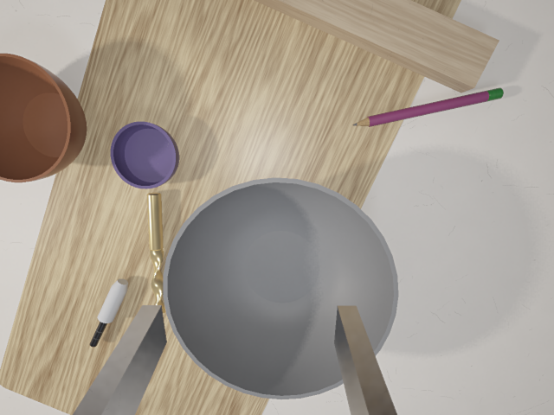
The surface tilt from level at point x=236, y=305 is 38 deg.
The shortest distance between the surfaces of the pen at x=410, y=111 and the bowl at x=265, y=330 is 63 mm.
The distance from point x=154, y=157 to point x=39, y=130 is 96 mm.
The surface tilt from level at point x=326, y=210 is 55 deg.
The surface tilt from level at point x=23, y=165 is 64 deg.
